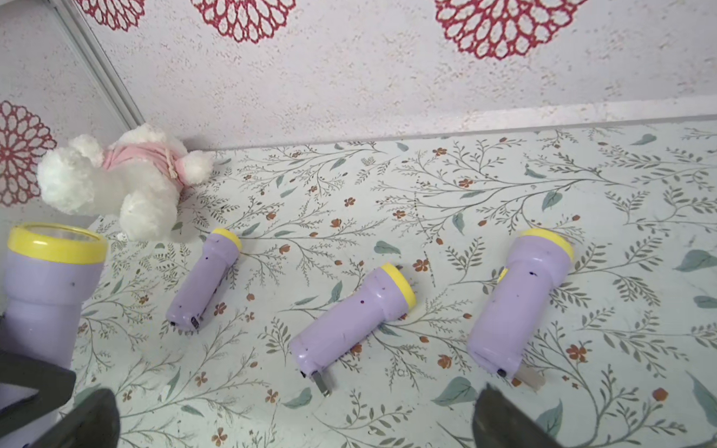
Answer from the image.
1. Judging from the image, how far is the spot at pixel <546, 176> from the spot at pixel <93, 105>?
[A] 227 cm
[B] 82 cm
[C] 137 cm
[B]
2. what depth is the spot at pixel <93, 105> at
[A] 101 cm
[B] 67 cm
[B]
3. Tell me if the spot at pixel <518, 185> is beyond 68 cm from the camera.
[A] No
[B] Yes
[A]
4. Tell me: the spot at pixel <587, 335> or the spot at pixel <546, 176>, which is nearer the camera?
[A] the spot at pixel <587, 335>
[B] the spot at pixel <546, 176>
[A]
5. depth from camera for the spot at pixel <260, 13>
[A] 109 cm
[B] 54 cm
[B]
6. How far into the scene is the spot at pixel <602, 399>, counting from the camera?
[A] 7 cm
[B] 14 cm
[C] 30 cm
[D] 61 cm
[C]
7. Say the depth of the spot at pixel <24, 139>.
[A] 38 cm
[B] 117 cm
[C] 81 cm
[D] 56 cm
[D]
